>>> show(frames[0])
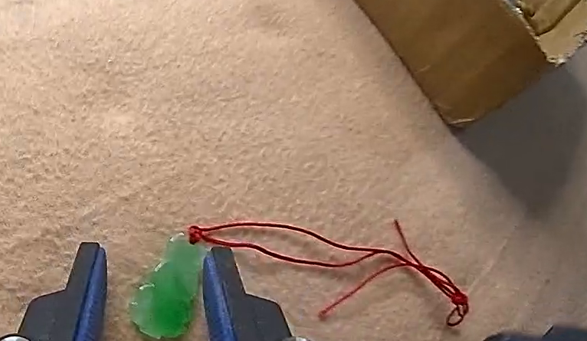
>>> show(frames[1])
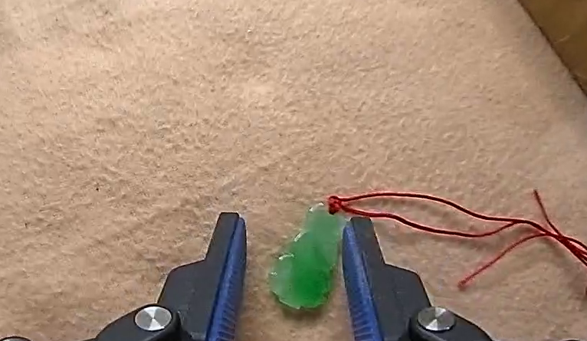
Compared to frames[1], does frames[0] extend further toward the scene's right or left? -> right
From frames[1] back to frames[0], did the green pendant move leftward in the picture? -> yes
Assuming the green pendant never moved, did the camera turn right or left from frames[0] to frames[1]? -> left
